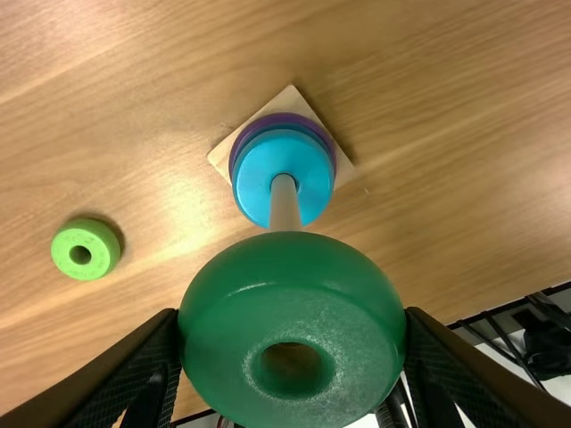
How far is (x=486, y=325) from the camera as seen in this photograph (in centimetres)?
36.5

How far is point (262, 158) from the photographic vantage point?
0.676 ft

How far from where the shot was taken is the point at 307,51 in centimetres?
25.8

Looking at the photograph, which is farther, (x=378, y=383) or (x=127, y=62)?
(x=127, y=62)

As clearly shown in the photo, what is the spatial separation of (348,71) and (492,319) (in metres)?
0.300

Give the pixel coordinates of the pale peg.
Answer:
[284, 208]

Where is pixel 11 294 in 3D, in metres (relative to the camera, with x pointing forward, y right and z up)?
(0.315, -0.253, -0.075)

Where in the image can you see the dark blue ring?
(285,124)

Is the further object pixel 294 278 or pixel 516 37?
pixel 516 37

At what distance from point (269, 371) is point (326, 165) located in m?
0.143

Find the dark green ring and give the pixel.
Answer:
(290, 254)

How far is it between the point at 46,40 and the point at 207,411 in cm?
38.3

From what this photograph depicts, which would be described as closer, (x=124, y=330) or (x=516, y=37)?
(x=516, y=37)

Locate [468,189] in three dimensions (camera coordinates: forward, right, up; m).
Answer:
(0.300, 0.156, 0.020)

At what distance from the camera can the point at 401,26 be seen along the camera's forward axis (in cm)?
25.5

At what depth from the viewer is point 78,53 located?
0.251 metres

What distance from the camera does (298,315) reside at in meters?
0.076

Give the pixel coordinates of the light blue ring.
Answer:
(254,183)

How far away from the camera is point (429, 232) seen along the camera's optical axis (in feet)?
1.026

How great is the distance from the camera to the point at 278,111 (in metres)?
0.252

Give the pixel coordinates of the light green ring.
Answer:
(67,247)

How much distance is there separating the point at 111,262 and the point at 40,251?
0.070 meters
